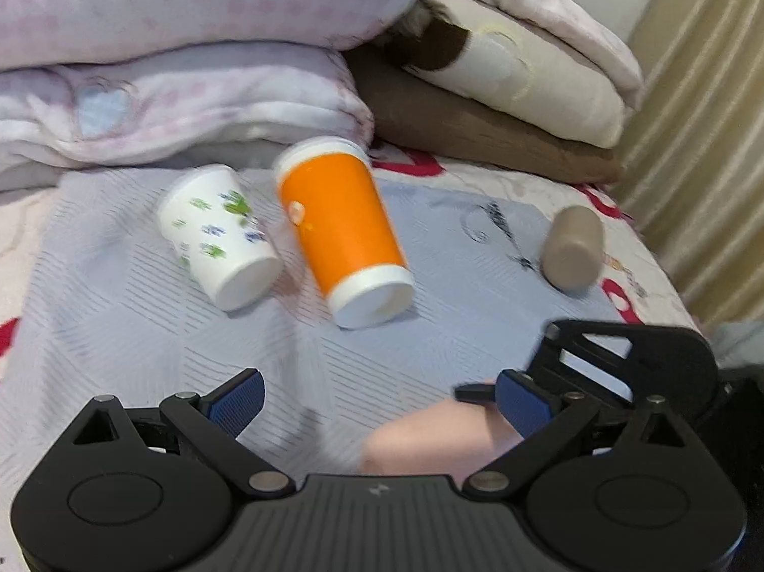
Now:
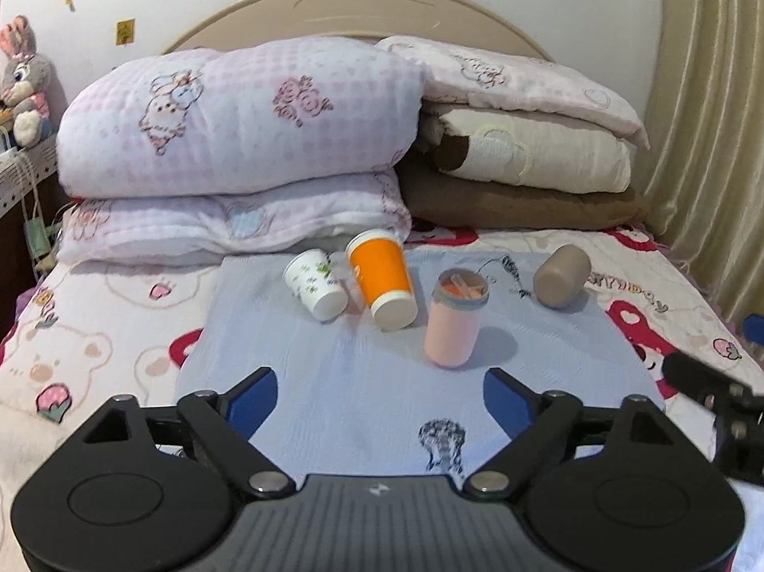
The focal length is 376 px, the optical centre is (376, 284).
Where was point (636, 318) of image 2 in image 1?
[624, 303]
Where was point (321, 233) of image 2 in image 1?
[227, 135]
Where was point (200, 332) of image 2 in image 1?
[16, 326]
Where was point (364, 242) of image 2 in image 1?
[313, 158]
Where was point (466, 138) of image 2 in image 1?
[465, 33]
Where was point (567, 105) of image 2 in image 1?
[584, 36]
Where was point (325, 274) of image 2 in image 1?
[241, 220]
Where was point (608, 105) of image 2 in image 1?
[620, 51]
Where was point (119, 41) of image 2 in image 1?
out of view
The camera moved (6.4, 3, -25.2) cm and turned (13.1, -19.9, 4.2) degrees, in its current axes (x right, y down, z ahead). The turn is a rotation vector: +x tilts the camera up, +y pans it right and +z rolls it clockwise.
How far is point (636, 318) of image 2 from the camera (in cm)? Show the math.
Match in image 1: (624, 303)
Lens distortion: too large to triangulate
Depth by eye ≈ 58.0 cm
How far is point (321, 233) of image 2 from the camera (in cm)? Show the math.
Match in image 1: (227, 135)
Lens distortion: too large to triangulate
Depth by eye ≈ 60.7 cm
